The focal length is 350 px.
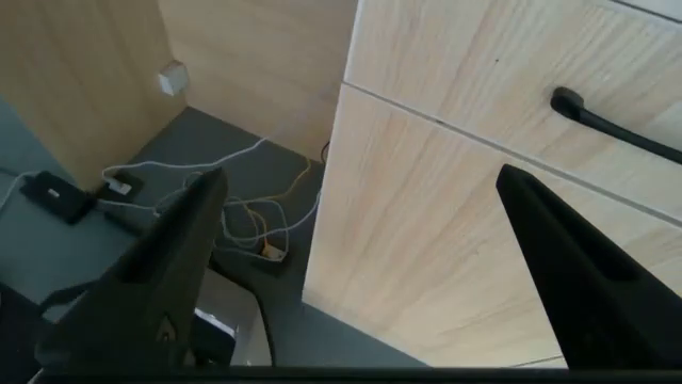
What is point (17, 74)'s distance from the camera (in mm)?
782

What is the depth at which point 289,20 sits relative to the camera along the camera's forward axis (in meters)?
0.889

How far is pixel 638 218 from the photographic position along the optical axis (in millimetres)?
343

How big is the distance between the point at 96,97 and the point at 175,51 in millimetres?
296

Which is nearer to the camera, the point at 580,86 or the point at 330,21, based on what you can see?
the point at 580,86

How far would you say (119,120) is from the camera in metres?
1.095

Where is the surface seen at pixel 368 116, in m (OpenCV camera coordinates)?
(0.030, -0.078, 0.364)

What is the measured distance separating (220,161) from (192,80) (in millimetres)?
324

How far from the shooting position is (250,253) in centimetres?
105.2

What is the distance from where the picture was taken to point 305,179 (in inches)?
46.05

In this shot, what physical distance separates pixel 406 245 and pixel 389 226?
50mm

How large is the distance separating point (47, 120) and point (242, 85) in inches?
20.90

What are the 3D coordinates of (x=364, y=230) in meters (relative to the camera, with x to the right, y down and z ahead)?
(0.043, 0.065, 0.580)

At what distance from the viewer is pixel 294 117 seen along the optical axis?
119.1cm

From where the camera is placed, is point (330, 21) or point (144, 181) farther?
point (144, 181)

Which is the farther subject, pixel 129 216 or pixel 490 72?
pixel 129 216

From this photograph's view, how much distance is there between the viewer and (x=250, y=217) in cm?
110.6

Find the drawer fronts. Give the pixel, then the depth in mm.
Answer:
[481,182], 382 mm
